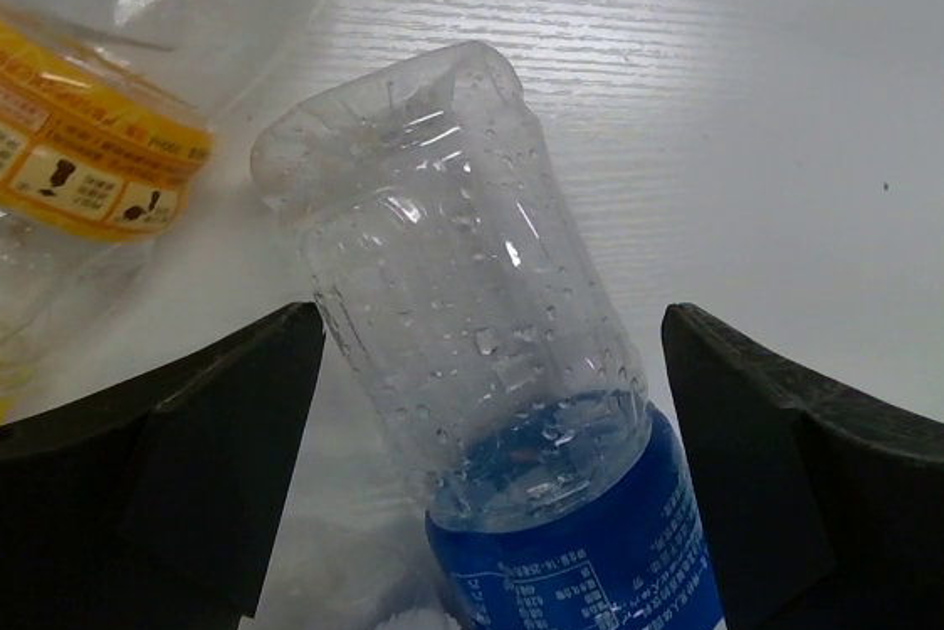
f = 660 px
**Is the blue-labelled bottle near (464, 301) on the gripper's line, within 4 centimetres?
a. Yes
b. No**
a

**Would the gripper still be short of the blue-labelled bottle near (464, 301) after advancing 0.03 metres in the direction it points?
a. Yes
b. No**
b

